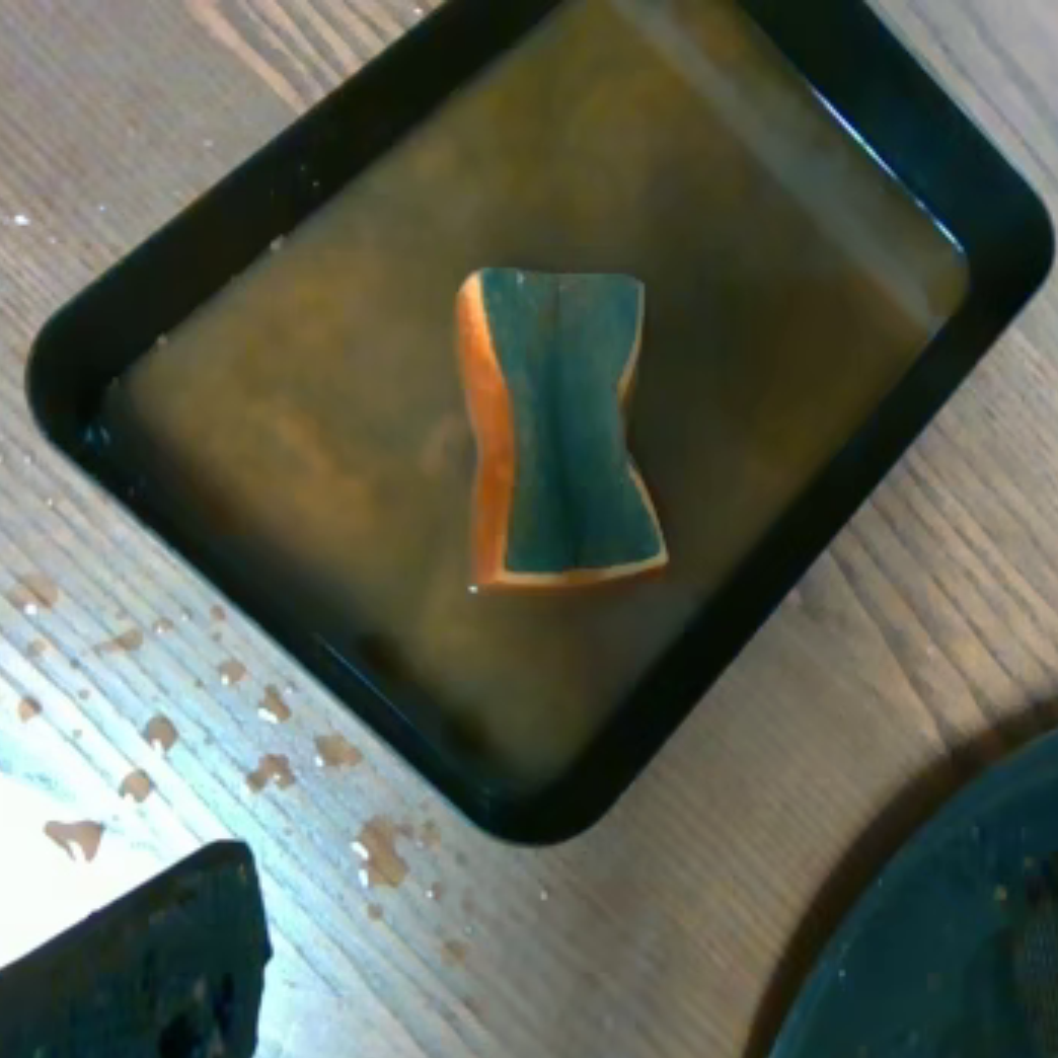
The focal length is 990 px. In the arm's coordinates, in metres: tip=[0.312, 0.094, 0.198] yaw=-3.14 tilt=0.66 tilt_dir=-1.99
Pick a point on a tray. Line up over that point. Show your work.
Tray: at (992, 913)
Going straight down, the gripper lands at: (428, 756)
Offset right in the picture ≈ 0.191 m
Offset up in the picture ≈ -0.054 m
Picture right, in the arm's axes = (cos(yaw), sin(yaw)) = (cos(-3.14), sin(-3.14)) = (-1.000, -0.002)
Picture up, in the arm's axes = (-sin(yaw), cos(yaw)) = (0.002, -1.000)
Move = offset right × picture right + offset up × picture up = 0.191 × (-1.000, -0.002) + (-0.054) × (0.002, -1.000) = (-0.191, 0.054) m
Target = tip + move = (0.312, 0.094) + (-0.191, 0.054) = (0.121, 0.148) m
Distance to move = √((-0.191)² + 0.054²) = 0.198 m
Already lined up (within 0.02 m)? 0.198 ≥ 0.02, so no
